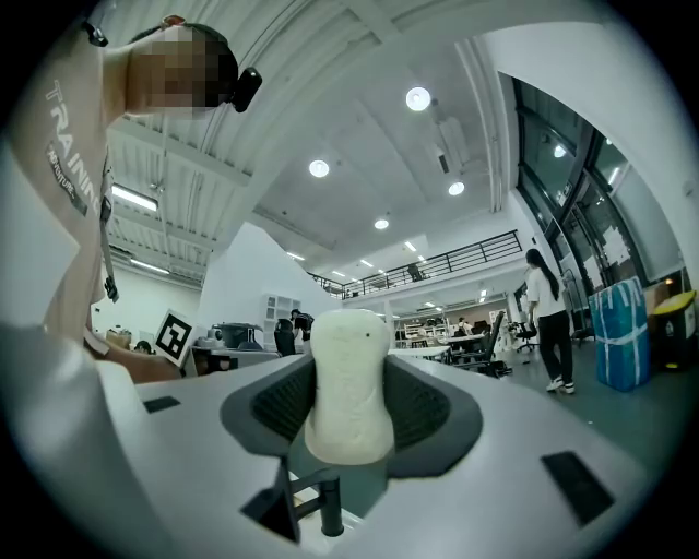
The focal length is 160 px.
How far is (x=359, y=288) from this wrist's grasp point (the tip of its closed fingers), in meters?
7.899

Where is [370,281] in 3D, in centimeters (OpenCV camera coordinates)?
(98.1, 25.2, 756.4)

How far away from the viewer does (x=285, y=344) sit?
6.119ft

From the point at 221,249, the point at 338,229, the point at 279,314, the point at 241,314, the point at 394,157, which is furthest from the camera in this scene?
the point at 338,229

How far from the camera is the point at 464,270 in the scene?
4.708m

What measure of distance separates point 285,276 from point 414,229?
5266 mm

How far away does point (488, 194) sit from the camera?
446.2cm

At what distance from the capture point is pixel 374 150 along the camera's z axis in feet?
13.212

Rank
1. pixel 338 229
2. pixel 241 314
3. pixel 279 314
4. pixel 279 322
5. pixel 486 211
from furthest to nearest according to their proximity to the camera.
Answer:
pixel 338 229 → pixel 486 211 → pixel 279 314 → pixel 241 314 → pixel 279 322

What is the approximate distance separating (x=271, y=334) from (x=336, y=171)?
16.306 feet

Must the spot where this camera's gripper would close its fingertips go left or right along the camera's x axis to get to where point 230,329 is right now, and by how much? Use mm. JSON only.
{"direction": "left", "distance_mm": 1630}

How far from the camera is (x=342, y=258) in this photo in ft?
27.928

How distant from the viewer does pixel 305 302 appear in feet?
14.613

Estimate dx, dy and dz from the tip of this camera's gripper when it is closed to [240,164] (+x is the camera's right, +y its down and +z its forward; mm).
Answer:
(-1219, -1310, 1335)

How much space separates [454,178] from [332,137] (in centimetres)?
408.6

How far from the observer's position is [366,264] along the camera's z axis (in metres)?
8.855

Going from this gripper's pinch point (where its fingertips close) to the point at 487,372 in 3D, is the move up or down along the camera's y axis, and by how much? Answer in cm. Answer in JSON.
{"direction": "down", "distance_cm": 64.7}

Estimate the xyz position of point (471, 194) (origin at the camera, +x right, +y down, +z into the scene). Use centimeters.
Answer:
(438.6, -292.0, 478.4)

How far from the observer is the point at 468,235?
5204 mm

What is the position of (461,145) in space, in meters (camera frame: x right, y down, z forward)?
(2.978, -3.468, 3.185)

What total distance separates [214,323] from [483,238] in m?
7.769

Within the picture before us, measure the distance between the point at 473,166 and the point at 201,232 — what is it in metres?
7.232

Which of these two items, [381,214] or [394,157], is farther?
[381,214]

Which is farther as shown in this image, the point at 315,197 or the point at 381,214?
the point at 381,214

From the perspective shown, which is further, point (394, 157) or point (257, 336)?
point (394, 157)

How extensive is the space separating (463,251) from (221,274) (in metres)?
6.986

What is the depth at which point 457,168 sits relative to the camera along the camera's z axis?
3898 mm
